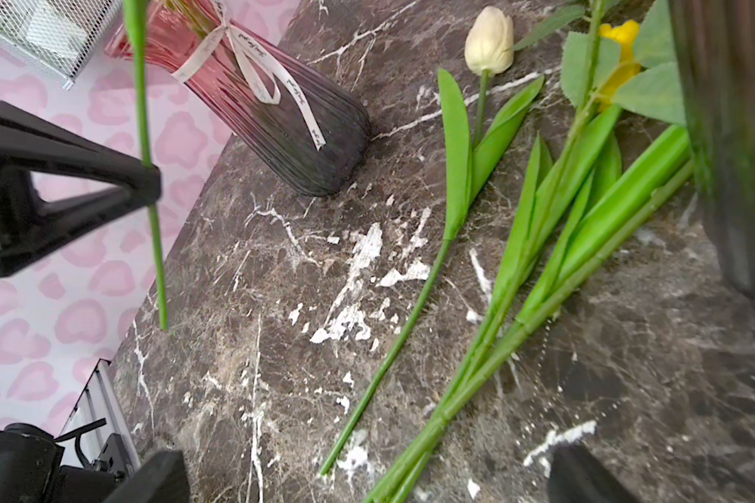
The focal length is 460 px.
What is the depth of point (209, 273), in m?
0.585
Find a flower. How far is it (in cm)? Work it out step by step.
Pixel: (489, 45)
Edges: (488, 6), (488, 72)
Span in pixels = 72 - 6 = 66 px
True span ≈ 4.8 cm
Distance from the camera = focal length × true span / span in pixels = 460 × 4.8 / 66 = 33.5 cm
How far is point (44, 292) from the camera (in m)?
0.692
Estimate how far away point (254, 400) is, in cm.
39.6
